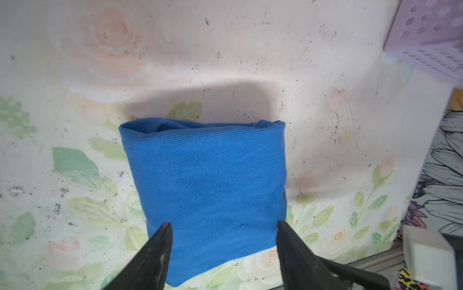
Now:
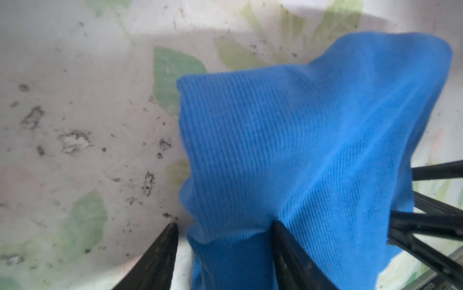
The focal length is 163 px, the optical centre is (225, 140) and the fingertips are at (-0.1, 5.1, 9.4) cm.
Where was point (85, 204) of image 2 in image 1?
[24, 217]
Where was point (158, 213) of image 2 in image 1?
[64, 222]
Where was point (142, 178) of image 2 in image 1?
[53, 206]
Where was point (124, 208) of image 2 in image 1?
[44, 220]
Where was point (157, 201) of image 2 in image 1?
[63, 217]
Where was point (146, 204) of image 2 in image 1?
[57, 218]
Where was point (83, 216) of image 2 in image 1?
[23, 223]
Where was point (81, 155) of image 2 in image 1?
[19, 197]
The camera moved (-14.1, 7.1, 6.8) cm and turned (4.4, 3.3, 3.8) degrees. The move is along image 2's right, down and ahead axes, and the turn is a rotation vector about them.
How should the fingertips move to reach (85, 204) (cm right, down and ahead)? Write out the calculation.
Same point in image 1: (24, 217)
Lens distortion: small
With the camera's turn undone = (24, 217) rotated by (-4.4, -3.3, -3.8) degrees = (-5, 255)
Shift in x = -5 - 85 = -90 px
Pixels from centre = -5 - 225 = -230 px
Depth = (focal length × move right - pixels from centre × move ahead) / shift = (163 × (-14.1) - (-230) × 6.8) / (-90) = (-2298.3 - (-1564)) / (-90) = -734.3 / (-90) = 8.2 cm
Right of the camera = (x - centre x) × depth / focal length = (85 - 225) × 8.2 / 163 = -7.0 cm
Down from the camera = (y - centre y) × depth / focal length = (204 - 140) × 8.2 / 163 = 3.2 cm
From the fingertips = (right, down, depth) - fingertips = (-7.0, 3.2, 8.2) - (-0.1, 5.1, 9.4) = (-6.9, -1.9, -1.2) cm
If I closed now, would that point be between the fingertips? no
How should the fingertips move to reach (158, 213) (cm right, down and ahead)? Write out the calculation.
Same point in image 1: (64, 222)
Lens distortion: small
With the camera's turn undone = (64, 222) rotated by (-4.4, -3.3, -3.8) degrees = (43, 256)
Shift in x = 43 - 158 = -115 px
Pixels from centre = 43 - 225 = -182 px
Depth = (focal length × move right - pixels from centre × move ahead) / shift = (163 × (-14.1) - (-182) × 6.8) / (-115) = (-2298.3 - (-1237.6)) / (-115) = -1060.7 / (-115) = 9.2 cm
Right of the camera ≈ -3.8 cm
Down from the camera ≈ 3.9 cm
From the fingertips = (right, down, depth) - fingertips = (-3.8, 3.9, 9.2) - (-0.1, 5.1, 9.4) = (-3.7, -1.2, -0.2) cm
If I closed now, would that point be between the fingertips? maybe
